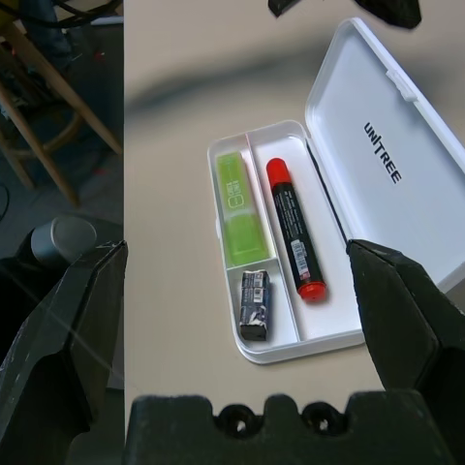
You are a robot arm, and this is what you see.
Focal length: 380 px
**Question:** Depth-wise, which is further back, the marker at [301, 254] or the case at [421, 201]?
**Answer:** The marker

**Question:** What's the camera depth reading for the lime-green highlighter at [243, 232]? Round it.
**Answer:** 28 cm

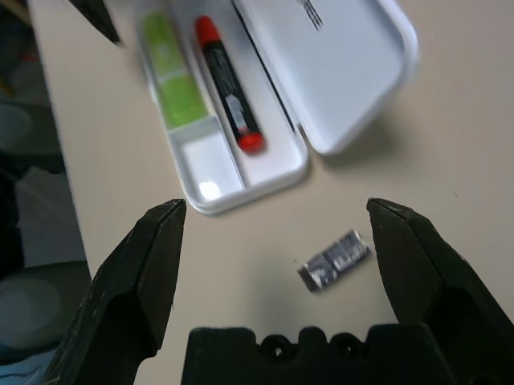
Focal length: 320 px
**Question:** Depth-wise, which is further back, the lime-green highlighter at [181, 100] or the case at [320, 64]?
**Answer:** The lime-green highlighter

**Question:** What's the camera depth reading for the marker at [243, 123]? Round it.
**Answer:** 21 cm

